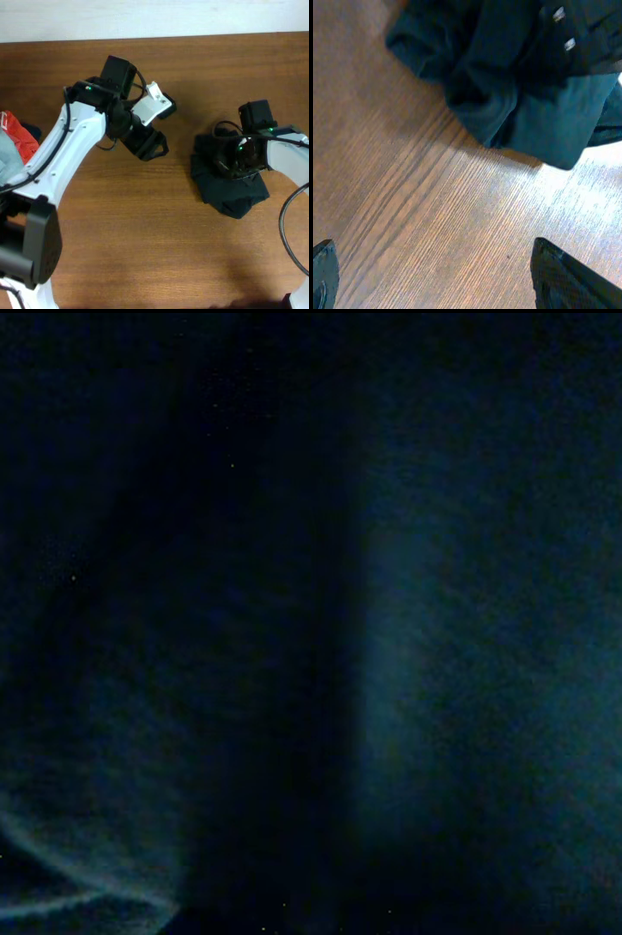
Q: in the gripper's own frame, how should the end effector translate to align with the T-shirt at pixel [522, 95]? A rough figure will do. Write numbers in words.
Three inches to the right / one inch up
How far ahead along the tool axis is the T-shirt at pixel [522, 95] from the TCP? A rough figure will do. Write numbers in words.
Six inches
